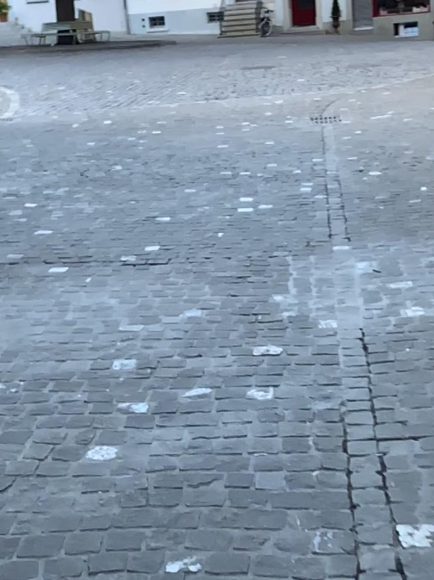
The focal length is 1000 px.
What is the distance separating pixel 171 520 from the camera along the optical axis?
2669 millimetres

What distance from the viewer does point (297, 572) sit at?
7.85ft

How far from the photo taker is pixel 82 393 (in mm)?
3569

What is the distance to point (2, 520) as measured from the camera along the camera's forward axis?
270cm

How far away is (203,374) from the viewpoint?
3700 mm

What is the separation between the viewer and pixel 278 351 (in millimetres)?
3888

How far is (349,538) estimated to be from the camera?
2525 mm
